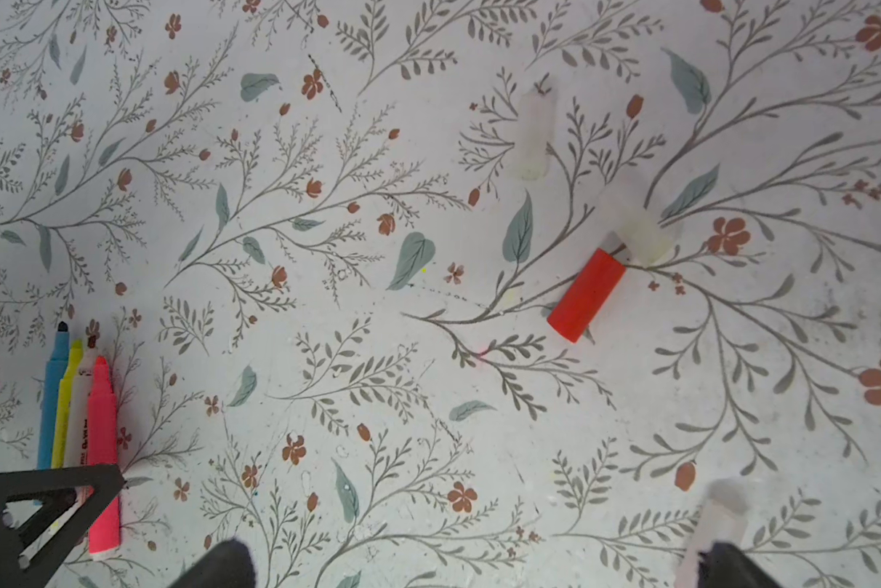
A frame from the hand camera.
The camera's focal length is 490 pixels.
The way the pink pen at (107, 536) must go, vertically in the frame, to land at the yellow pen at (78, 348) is up.
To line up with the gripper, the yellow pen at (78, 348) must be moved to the right in this image.
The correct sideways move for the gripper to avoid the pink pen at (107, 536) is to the right.
